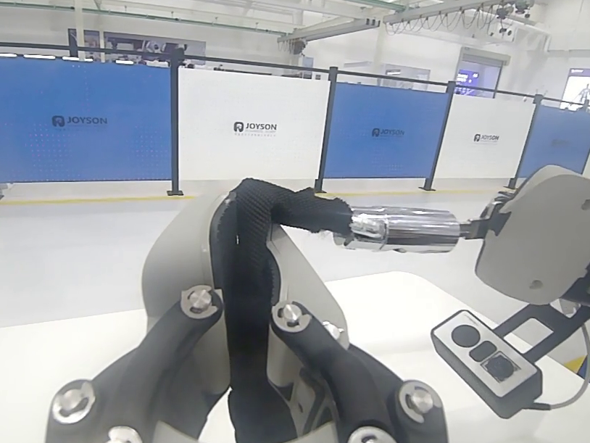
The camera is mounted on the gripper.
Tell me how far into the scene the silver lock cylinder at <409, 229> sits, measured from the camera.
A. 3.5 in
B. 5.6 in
B.
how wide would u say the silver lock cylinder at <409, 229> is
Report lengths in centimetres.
1.8 cm.
